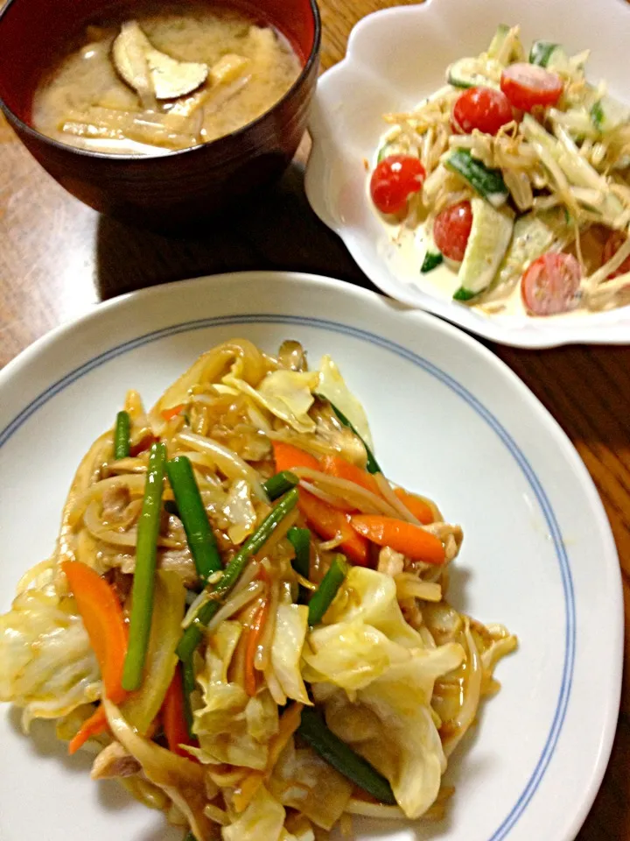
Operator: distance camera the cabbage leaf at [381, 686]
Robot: 29.0cm.
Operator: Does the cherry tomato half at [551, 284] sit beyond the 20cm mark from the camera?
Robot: Yes.
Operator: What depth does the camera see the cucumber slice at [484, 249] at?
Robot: 38.4cm.
